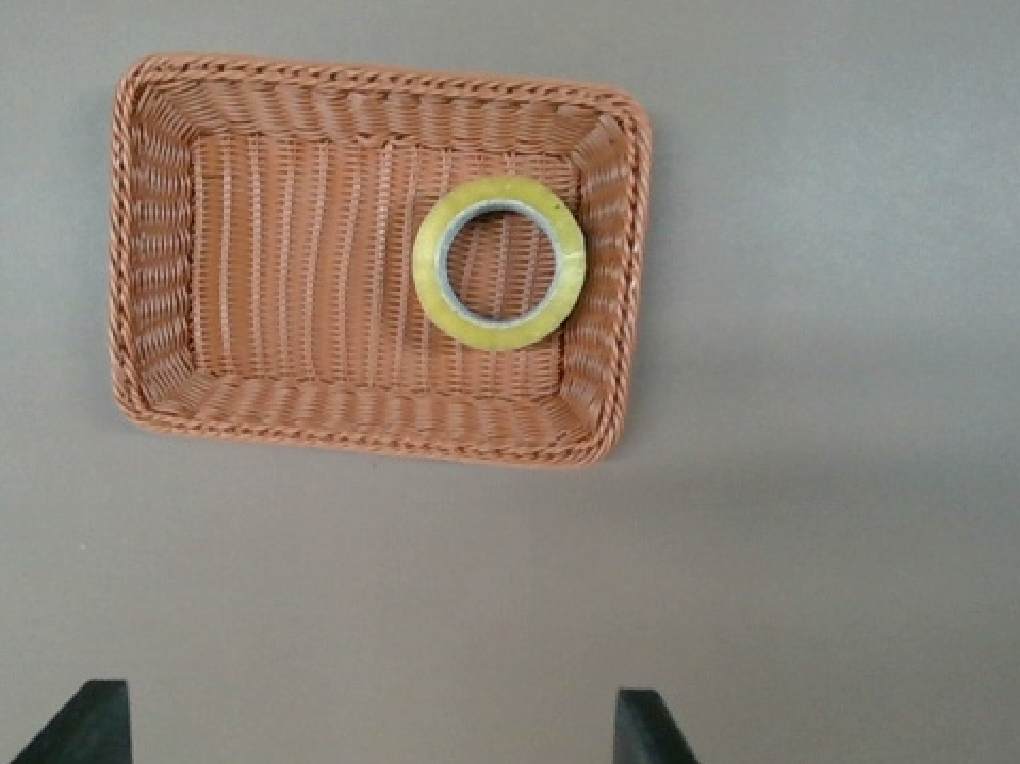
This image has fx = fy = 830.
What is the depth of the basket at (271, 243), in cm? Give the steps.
True size ≈ 34.4 cm
Edges: (111, 241), (640, 282)
Size in pixels = √((640 - 111)² + (282 - 241)²) = 531 px
Distance from the camera = focal length × true size / size in pixels = 830 × 34.4 / 531 = 53.8 cm
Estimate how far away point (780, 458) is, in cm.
60.6
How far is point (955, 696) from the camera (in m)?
0.63
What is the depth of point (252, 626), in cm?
63.6
